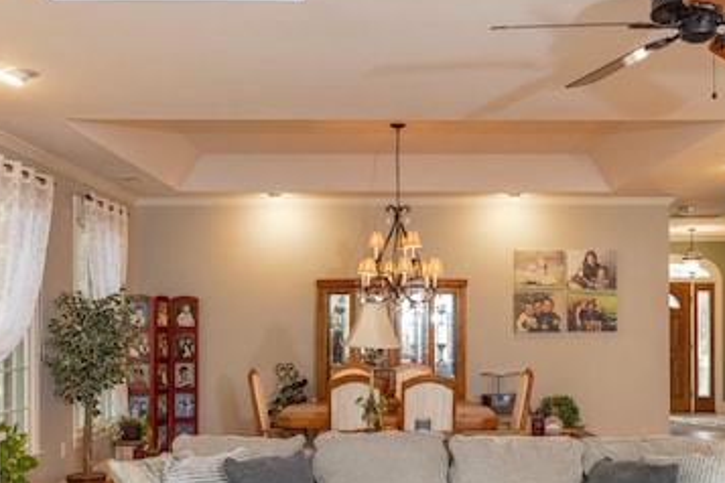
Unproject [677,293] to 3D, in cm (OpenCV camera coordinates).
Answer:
(489, 81, 1239)

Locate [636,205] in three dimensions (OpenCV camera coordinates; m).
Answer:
(2.70, -0.34, 7.94)

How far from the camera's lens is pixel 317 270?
7991 mm

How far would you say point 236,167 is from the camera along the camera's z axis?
7.51m

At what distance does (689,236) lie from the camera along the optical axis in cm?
1199

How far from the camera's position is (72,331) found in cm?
585

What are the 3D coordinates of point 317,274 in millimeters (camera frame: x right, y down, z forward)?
(-436, 337, 7992)

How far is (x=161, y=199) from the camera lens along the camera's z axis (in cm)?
798

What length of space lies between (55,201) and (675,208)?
6.12 metres

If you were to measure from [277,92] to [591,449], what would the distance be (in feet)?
7.97

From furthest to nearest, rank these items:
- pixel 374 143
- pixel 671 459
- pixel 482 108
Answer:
pixel 374 143
pixel 482 108
pixel 671 459

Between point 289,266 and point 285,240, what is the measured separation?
0.26m

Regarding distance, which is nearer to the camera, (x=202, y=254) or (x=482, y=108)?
(x=482, y=108)

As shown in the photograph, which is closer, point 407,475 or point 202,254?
point 407,475

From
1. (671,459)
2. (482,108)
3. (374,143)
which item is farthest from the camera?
(374,143)

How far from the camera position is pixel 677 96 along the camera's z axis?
442cm

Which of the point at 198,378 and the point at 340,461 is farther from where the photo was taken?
the point at 198,378

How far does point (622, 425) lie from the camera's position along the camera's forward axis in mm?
7779

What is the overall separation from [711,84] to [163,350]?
5424 millimetres

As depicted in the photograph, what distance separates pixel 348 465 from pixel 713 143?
3.57 m

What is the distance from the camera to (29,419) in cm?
571

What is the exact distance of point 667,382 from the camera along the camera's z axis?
7852 millimetres

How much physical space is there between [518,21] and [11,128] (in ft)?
11.2
